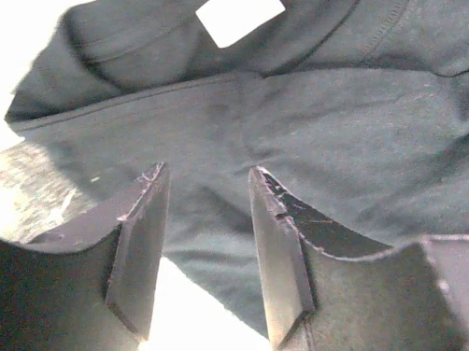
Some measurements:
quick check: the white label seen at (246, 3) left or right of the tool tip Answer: Right.
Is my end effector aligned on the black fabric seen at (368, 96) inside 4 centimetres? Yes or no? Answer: No.
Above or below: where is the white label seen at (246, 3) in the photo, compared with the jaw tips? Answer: Above.
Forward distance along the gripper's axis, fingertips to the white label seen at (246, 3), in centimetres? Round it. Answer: 8 centimetres.
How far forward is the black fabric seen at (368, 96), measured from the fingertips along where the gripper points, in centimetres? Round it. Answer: 5 centimetres.
